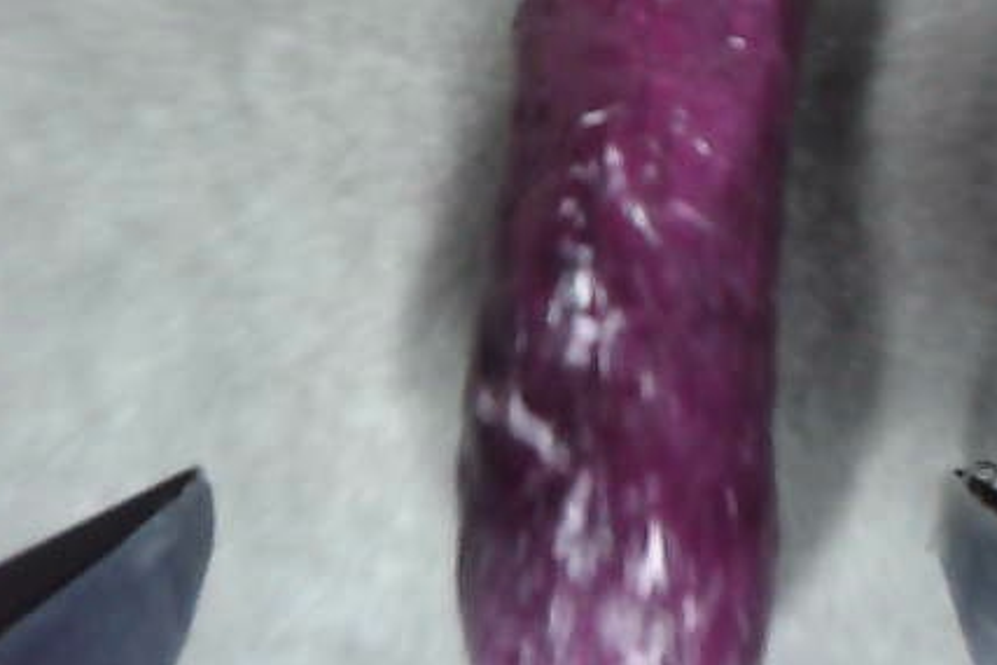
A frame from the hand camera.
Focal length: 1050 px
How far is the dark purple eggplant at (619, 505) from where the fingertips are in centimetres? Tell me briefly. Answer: Measured at the fingertips, my distance to the dark purple eggplant at (619, 505) is 1.7 cm.
